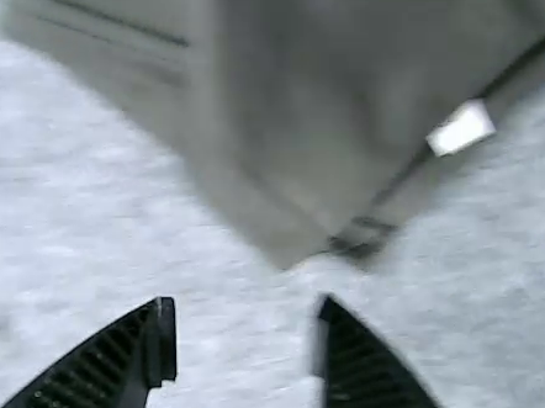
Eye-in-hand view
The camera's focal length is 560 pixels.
camera range to the white tag at pixel x=470, y=123 (centimeters): 17
width (the white tag at pixel x=470, y=123) (centimeters): 1
